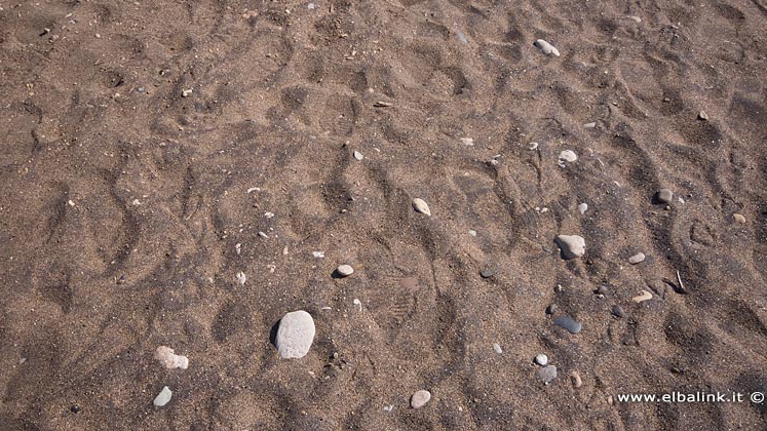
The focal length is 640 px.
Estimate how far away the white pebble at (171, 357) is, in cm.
243.2
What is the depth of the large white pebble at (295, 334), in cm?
249.6
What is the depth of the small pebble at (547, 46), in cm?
387.3
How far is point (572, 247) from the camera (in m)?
2.889
